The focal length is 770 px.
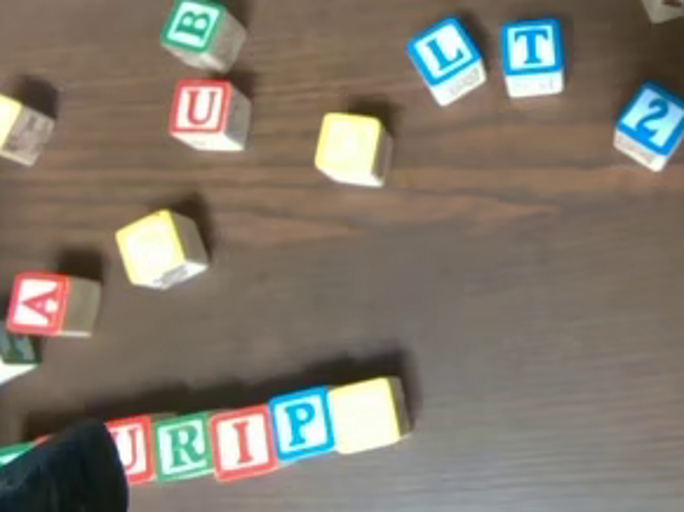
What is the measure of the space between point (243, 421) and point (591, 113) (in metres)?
0.235

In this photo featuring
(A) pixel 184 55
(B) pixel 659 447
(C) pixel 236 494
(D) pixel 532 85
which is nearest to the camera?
(B) pixel 659 447

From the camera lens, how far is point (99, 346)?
45.0cm

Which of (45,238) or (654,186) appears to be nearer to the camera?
(654,186)

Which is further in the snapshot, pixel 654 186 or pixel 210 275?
pixel 210 275

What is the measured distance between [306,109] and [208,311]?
12.3 centimetres

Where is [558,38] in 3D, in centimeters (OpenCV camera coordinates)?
(11.0, -11.1, 37.1)

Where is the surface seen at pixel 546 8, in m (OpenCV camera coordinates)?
(0.114, -0.139, 0.406)

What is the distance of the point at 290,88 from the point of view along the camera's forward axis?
0.443 m

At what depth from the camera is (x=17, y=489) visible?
0.084 meters

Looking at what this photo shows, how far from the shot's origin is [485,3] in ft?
1.367

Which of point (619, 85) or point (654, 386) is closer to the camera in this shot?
point (654, 386)

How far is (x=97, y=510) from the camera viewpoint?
9.8 centimetres

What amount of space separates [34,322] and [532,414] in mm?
258

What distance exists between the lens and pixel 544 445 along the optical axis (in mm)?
373

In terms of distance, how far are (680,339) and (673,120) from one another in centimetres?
10.9

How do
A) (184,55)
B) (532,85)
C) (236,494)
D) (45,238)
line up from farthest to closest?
1. (45,238)
2. (184,55)
3. (236,494)
4. (532,85)

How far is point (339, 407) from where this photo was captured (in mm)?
376

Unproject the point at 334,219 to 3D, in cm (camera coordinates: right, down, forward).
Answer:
(-0.2, -2.0, 42.3)

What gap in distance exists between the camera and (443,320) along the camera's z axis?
39.7 centimetres

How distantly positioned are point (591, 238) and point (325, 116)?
0.163 m

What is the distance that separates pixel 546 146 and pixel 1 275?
315 mm

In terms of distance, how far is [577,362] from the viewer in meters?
0.374
